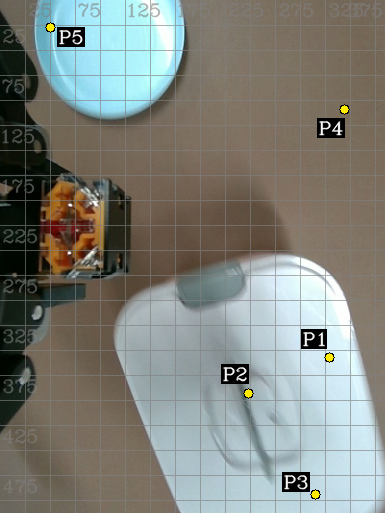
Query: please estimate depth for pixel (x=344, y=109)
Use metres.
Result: The camera is 0.441 metres from pixel (x=344, y=109).
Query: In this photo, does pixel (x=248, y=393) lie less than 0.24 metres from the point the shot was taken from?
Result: No
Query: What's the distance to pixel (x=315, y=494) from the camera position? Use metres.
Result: Close to 0.392 metres.
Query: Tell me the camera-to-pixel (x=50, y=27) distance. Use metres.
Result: Roughly 0.443 metres.
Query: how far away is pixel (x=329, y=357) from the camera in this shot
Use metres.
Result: 0.353 metres.
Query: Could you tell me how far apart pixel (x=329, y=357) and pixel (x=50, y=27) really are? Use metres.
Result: The distance is about 0.507 metres.
